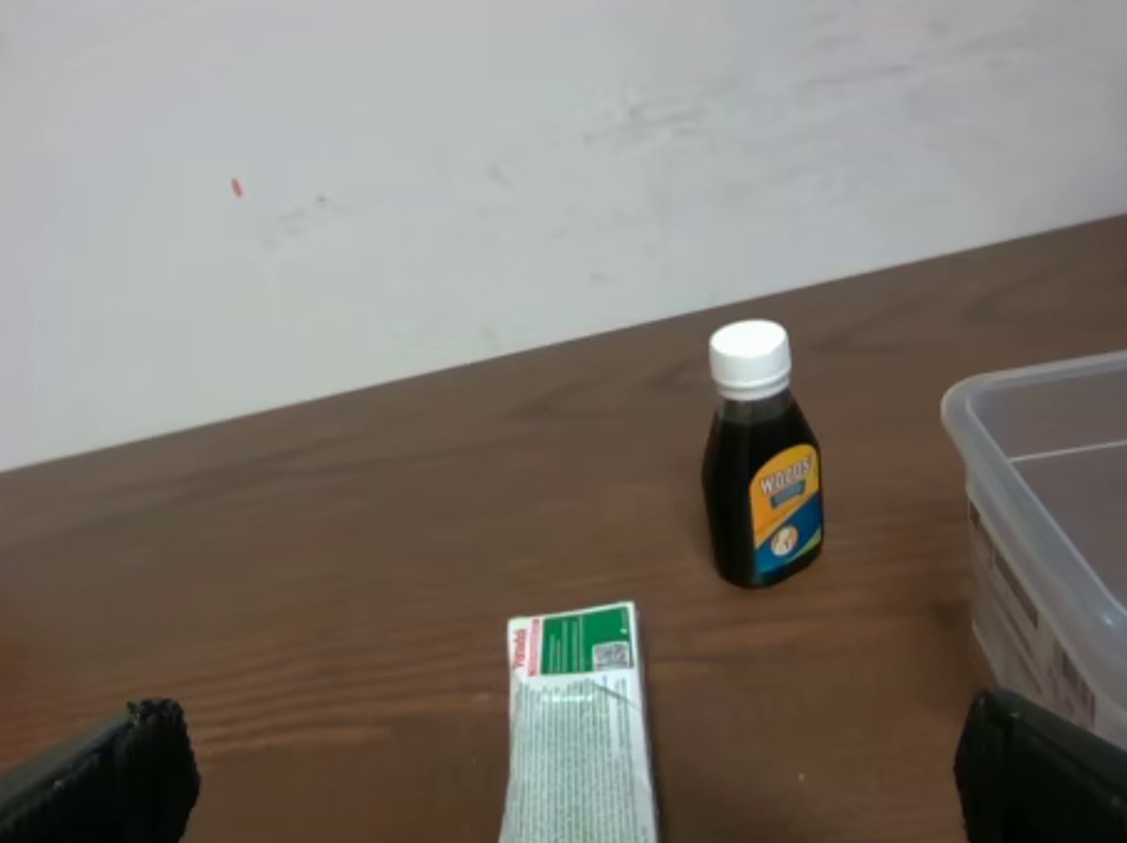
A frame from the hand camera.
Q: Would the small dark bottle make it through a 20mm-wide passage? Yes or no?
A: No
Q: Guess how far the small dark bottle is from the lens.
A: That's 315mm.
